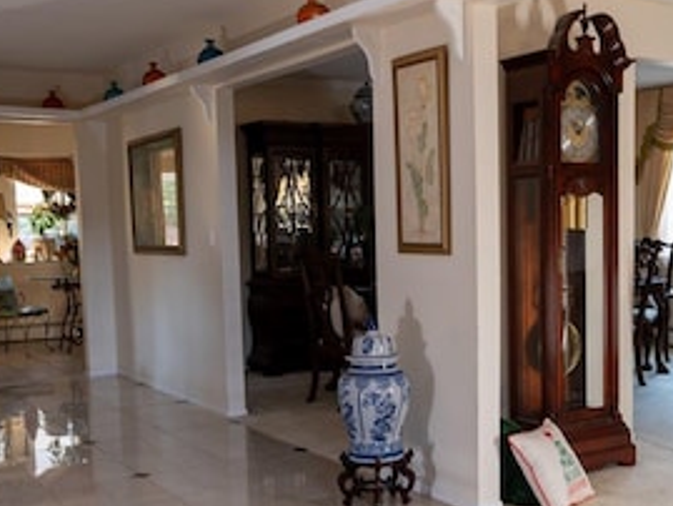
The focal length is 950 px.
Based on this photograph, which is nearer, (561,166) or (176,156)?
(561,166)

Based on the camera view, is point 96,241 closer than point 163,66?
No

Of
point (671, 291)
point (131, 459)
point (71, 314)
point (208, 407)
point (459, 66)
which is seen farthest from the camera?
point (71, 314)

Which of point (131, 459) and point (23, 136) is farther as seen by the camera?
point (23, 136)

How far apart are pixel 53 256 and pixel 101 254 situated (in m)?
3.60

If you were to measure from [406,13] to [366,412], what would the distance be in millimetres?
1915

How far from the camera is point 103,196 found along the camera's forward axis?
899cm

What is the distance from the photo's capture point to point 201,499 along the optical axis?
15.7 feet

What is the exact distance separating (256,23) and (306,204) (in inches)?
101

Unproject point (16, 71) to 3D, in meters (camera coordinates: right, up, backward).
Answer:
(-2.76, 1.55, -8.60)

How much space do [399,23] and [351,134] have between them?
3.86 meters

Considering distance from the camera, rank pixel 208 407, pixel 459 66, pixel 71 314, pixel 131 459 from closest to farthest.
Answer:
1. pixel 459 66
2. pixel 131 459
3. pixel 208 407
4. pixel 71 314

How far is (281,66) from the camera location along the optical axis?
5925 mm

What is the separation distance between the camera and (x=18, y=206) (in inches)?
493

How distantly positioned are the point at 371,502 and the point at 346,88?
532 centimetres

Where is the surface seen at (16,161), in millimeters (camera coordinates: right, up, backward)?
(-3907, 1091, -12071)

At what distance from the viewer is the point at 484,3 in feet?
14.3

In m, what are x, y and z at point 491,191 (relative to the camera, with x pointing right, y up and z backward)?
(0.72, 0.28, -4.38)

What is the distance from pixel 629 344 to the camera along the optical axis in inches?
208

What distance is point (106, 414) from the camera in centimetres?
709

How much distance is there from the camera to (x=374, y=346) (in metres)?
4.45

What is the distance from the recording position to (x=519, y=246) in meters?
4.89

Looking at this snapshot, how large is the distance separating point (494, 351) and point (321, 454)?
1.65 meters
